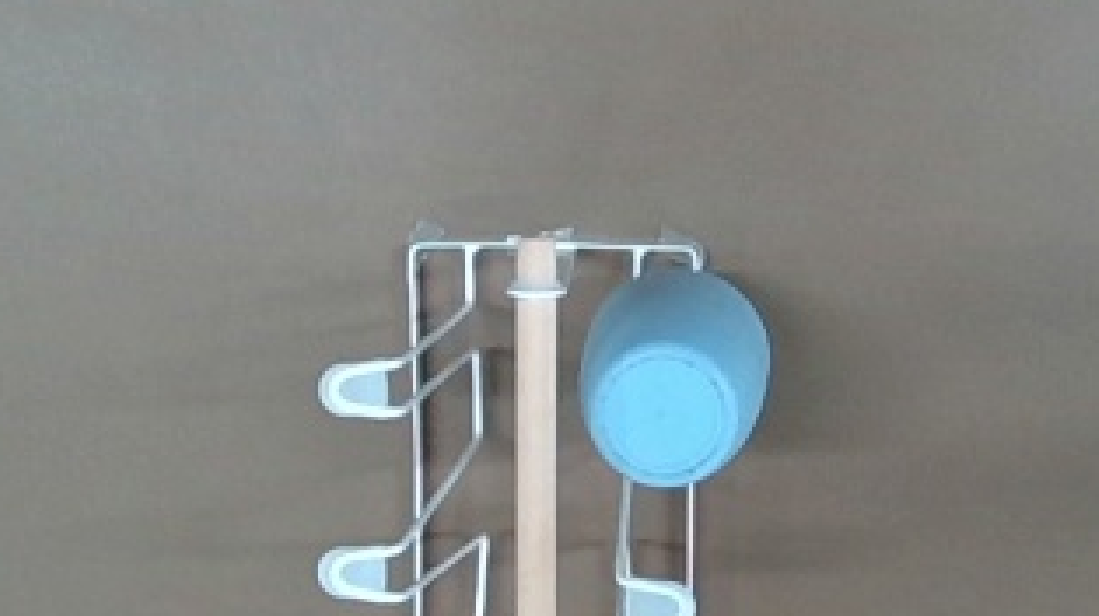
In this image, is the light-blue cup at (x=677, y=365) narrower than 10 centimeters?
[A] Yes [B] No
[A] Yes

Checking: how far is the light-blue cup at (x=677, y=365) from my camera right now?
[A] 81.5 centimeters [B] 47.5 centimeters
[B] 47.5 centimeters

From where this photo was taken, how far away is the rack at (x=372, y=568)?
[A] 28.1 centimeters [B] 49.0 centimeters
[B] 49.0 centimeters

